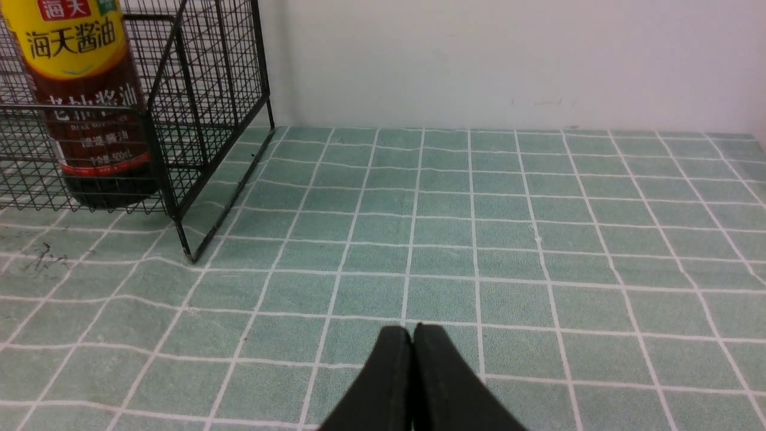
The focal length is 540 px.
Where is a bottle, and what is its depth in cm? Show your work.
Position in the image: (67, 32)
Opposite edges: (47, 107), (140, 82)
Size in pixels = sqrt((140 - 47)^2 + (107 - 82)^2) = 96 px
Physical size: about 5.8 cm
Depth = focal length * physical size / size in pixels = 540 * 5.8 / 96 = 32.6 cm
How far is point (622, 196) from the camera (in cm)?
46.6
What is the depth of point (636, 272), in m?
0.38
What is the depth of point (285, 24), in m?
0.53
